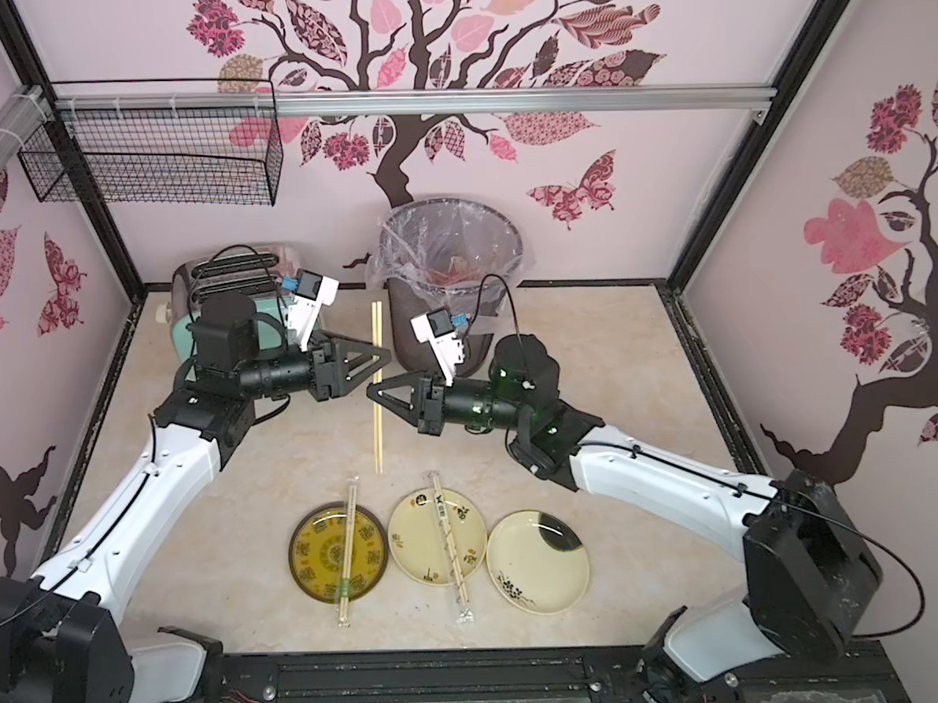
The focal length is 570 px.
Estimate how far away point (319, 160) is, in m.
1.05
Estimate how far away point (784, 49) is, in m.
0.91
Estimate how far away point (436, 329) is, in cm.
67.7
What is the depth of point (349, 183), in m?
1.10
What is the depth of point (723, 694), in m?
0.75
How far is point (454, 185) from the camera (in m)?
1.11
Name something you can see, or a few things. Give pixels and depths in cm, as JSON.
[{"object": "wrapped chopsticks on middle plate", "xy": [456, 560], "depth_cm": 84.5}, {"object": "wrapped chopsticks on green plate", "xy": [353, 487], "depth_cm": 91.7}, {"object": "black base rail", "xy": [250, 686], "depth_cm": 75.1}, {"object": "dark green yellow plate", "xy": [315, 547], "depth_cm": 87.5}]
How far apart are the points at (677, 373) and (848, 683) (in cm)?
52.2
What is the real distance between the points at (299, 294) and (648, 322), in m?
0.84
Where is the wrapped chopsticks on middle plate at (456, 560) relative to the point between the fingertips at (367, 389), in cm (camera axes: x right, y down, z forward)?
12.8, 26.4, 12.1
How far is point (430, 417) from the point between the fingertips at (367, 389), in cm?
10.0
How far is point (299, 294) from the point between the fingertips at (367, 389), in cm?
15.6
